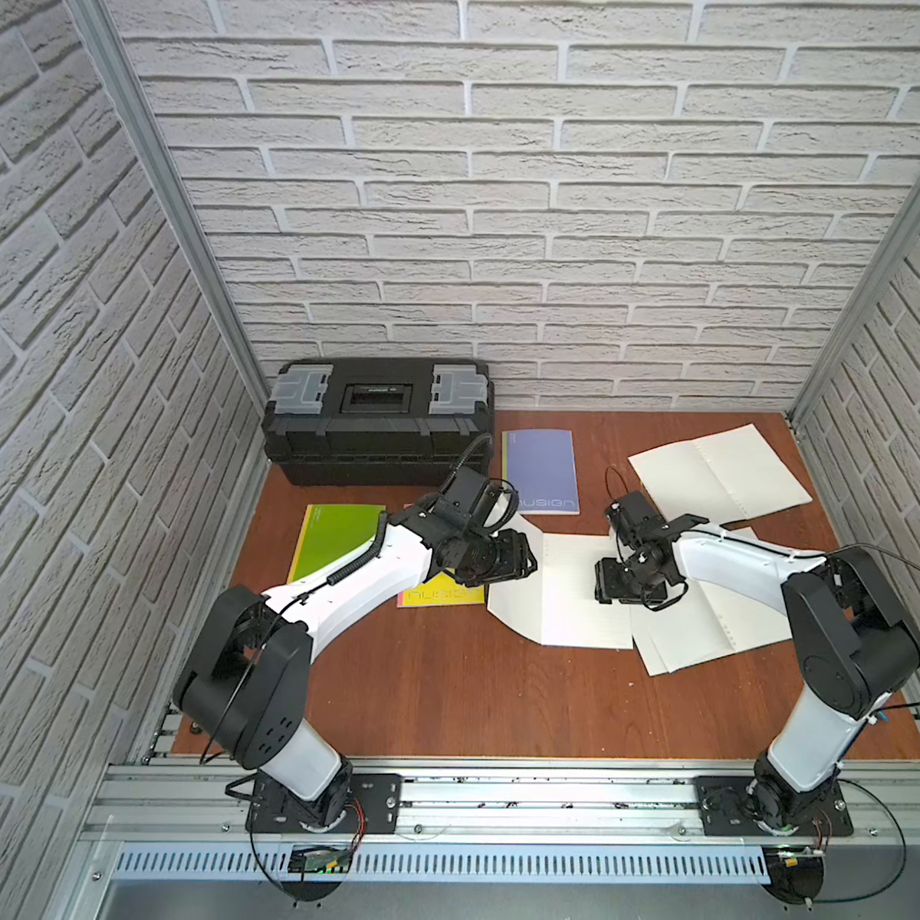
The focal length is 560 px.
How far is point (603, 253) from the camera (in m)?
0.989
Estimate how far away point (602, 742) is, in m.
0.813
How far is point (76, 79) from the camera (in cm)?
70.5
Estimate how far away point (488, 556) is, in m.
0.749
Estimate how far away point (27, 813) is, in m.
0.648
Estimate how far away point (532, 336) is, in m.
1.134
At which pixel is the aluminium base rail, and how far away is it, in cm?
(474, 825), 74.9 cm
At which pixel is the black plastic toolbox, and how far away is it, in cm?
(336, 421), 97.2 cm
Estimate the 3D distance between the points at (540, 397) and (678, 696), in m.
0.672
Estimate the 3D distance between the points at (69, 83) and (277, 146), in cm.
24.9
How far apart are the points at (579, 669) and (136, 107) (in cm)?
105.0
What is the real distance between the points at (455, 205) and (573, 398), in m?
0.489
